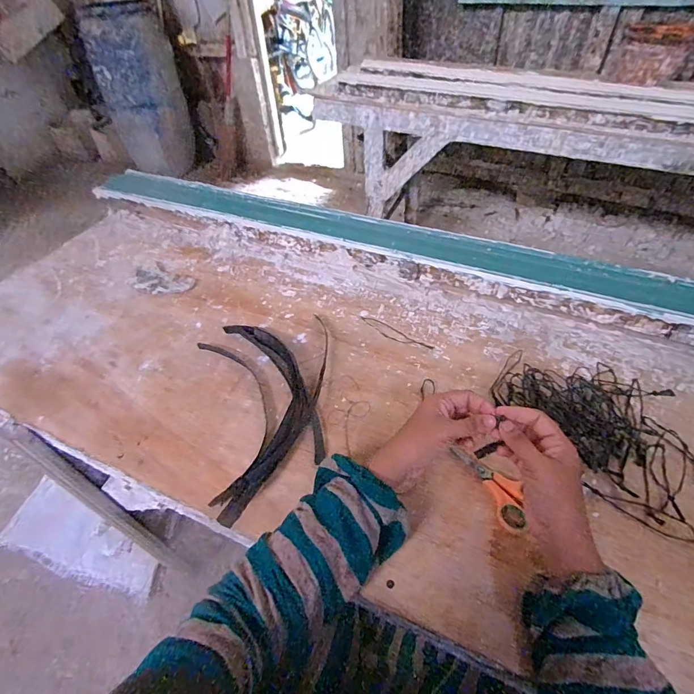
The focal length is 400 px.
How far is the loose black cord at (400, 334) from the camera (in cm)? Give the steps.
Opposite edges: (360, 316), (432, 350)
Actual span: about 12.4 cm
Apparent span = sqrt((432 - 360)^2 + (350 - 316)^2) = 80 px
Depth = focal length * actual span / apparent span = 400 * 12.4 / 80 = 62.0 cm
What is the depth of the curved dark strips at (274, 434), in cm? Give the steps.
Opposite edges: (224, 326), (238, 519)
Actual span: about 26.2 cm
Apparent span = sqrt((238 - 224)^2 + (519 - 326)^2) = 194 px
Depth = focal length * actual span / apparent span = 400 * 26.2 / 194 = 54.0 cm
